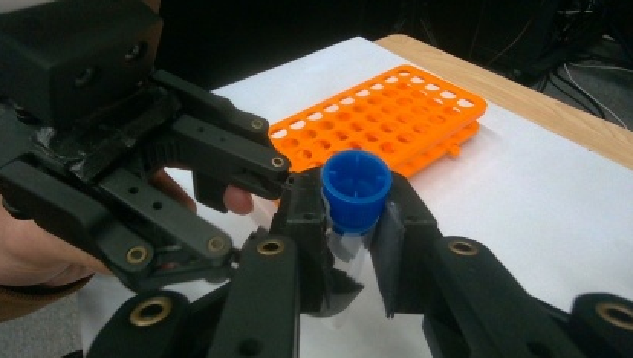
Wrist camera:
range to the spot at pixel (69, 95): 0.108 m
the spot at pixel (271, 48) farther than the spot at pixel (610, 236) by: 0.855 m
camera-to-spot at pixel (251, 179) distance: 0.144 m
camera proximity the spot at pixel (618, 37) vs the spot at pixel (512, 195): the spot at pixel (512, 195)
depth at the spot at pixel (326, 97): 0.469 m
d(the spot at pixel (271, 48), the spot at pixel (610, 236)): 1.069 m
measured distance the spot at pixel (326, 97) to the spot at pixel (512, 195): 0.264 m
